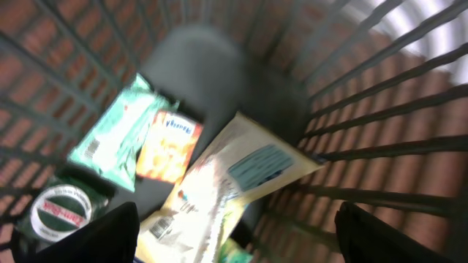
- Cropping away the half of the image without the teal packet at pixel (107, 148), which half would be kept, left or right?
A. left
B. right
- A. left
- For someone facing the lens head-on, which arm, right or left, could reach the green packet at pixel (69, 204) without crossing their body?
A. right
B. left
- A. right
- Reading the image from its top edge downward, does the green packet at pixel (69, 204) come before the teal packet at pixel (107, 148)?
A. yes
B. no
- B. no
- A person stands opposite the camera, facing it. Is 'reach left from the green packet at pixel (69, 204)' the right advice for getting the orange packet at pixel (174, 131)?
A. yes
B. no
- A. yes
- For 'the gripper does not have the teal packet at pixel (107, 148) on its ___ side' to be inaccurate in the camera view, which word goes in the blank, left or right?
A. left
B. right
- A. left
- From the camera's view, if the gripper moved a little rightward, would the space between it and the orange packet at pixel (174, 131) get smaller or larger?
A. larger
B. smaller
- A. larger
